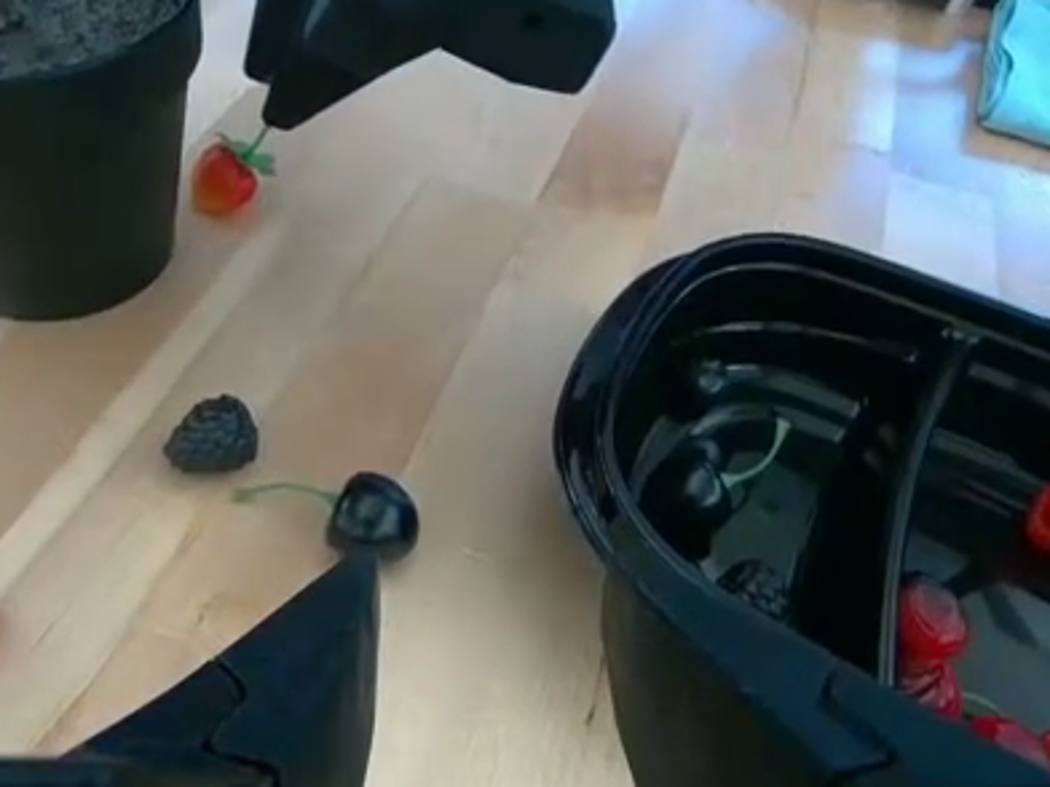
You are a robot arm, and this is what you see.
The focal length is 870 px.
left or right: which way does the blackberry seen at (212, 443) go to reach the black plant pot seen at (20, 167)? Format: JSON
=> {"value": "left"}
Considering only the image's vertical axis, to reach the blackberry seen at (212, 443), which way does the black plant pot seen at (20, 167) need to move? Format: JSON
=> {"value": "down"}
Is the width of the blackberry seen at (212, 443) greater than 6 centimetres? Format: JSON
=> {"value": false}
